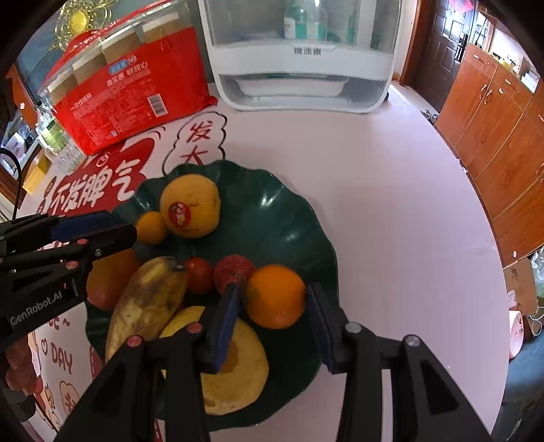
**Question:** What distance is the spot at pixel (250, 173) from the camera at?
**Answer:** It's about 184 millimetres away.

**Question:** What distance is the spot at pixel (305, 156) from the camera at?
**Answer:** It's about 226 millimetres away.

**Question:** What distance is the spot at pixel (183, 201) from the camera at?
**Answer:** It's about 144 millimetres away.

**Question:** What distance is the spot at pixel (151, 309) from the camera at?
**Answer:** It's about 86 millimetres away.

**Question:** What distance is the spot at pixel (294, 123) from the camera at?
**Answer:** It's about 255 millimetres away.

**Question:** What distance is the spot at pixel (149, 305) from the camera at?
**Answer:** It's about 85 millimetres away.

